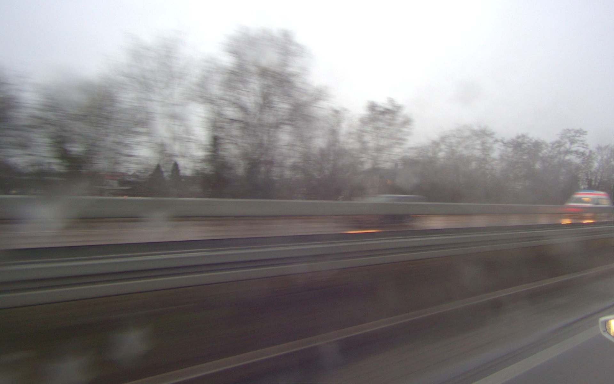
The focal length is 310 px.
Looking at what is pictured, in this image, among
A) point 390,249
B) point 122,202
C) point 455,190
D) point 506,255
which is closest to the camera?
point 390,249

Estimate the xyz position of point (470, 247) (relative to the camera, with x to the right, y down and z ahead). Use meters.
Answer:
(2.77, 0.89, 5.43)

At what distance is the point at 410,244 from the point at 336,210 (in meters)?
1.33

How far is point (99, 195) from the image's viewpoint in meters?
16.8

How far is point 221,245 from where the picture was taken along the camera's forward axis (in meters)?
3.85

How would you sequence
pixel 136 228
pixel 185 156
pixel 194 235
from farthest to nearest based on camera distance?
pixel 185 156
pixel 194 235
pixel 136 228

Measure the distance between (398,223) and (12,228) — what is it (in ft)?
15.4

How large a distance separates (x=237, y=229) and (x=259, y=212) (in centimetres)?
33

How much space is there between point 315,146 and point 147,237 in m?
25.1

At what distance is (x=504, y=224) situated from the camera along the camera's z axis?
7620 mm

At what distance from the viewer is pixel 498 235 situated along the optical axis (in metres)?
5.83

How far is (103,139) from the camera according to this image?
20460 millimetres

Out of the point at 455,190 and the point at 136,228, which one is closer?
the point at 136,228

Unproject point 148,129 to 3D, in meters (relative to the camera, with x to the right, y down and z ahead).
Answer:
(-9.67, -3.73, 18.93)

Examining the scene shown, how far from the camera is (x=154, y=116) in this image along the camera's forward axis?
67.2 feet

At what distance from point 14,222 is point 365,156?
26.9m

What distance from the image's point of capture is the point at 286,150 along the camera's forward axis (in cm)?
2579

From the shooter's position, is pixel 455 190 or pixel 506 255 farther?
pixel 455 190

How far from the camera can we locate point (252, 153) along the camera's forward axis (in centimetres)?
2304

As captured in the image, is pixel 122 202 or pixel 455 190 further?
pixel 455 190

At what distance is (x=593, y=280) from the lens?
19.9 feet

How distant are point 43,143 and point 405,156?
85.3 feet

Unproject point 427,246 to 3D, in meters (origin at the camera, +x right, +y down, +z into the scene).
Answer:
(1.83, 0.77, 4.88)
